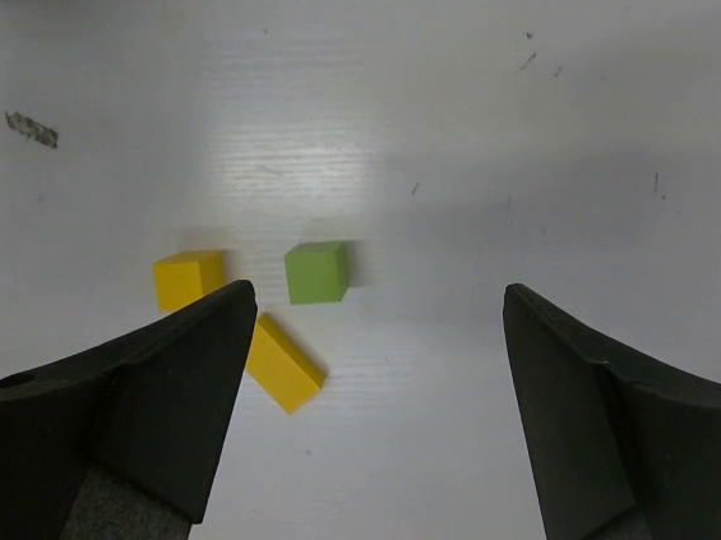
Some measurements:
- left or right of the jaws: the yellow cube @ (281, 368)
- Left.
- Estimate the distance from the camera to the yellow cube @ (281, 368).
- 10 in.
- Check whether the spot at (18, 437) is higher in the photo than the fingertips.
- No.
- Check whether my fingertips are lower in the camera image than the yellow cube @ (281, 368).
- No.
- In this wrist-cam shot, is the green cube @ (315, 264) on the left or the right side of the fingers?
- Left.
